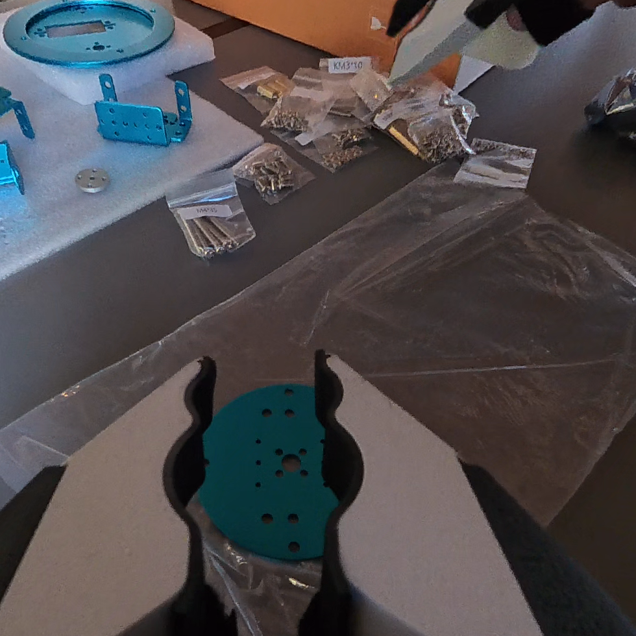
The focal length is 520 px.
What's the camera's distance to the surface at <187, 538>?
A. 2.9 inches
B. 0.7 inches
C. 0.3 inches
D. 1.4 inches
A
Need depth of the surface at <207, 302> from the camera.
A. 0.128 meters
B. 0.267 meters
B
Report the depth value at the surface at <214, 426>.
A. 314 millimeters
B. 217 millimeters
B
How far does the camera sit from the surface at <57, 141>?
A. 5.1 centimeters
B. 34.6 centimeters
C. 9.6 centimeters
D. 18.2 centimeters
B
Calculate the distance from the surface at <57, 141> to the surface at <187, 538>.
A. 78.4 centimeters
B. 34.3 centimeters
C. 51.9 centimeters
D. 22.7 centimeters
B
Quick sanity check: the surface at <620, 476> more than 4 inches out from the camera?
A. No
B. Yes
B
